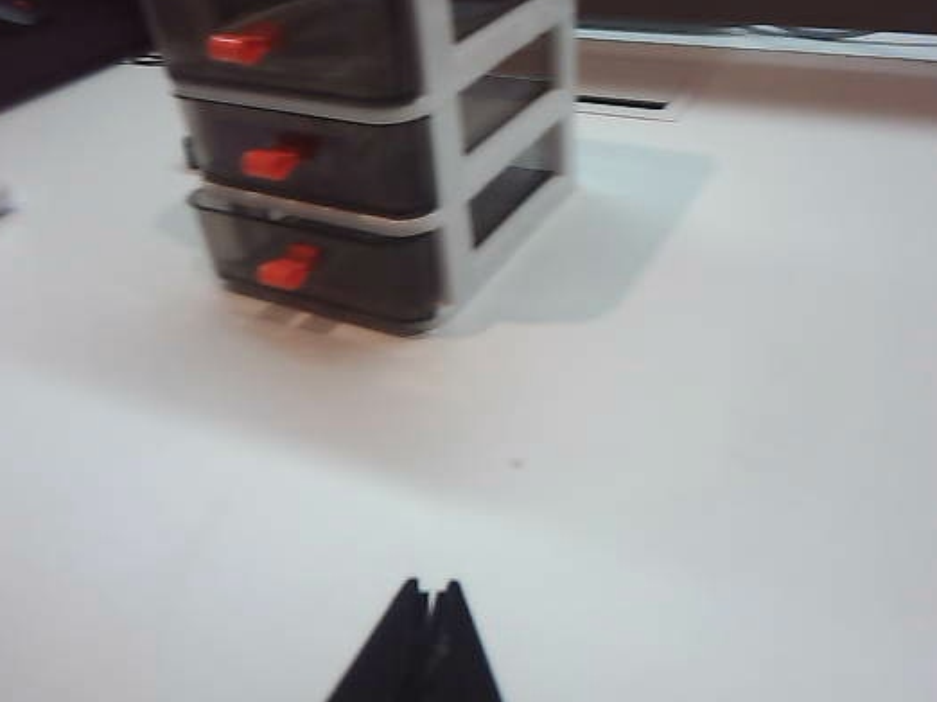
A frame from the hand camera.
> Is the separation between the drawer located at column 288, row 259 and the tool tip below 70 centimeters?
yep
